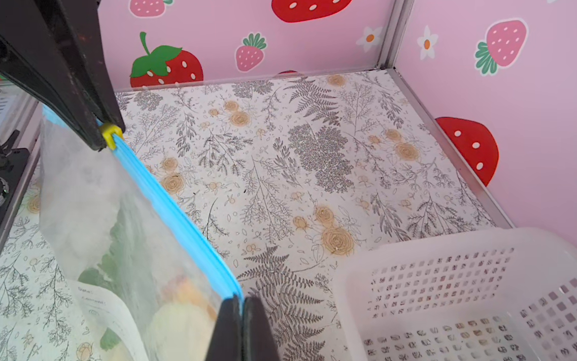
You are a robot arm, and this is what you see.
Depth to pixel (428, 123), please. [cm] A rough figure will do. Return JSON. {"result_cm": 68}
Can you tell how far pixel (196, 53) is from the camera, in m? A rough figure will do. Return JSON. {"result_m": 0.71}
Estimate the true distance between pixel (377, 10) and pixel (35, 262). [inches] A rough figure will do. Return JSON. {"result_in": 30}
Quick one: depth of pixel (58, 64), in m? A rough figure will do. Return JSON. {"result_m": 0.14}
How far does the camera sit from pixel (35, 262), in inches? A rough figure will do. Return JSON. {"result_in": 17}
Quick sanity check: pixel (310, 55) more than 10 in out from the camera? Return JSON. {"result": true}
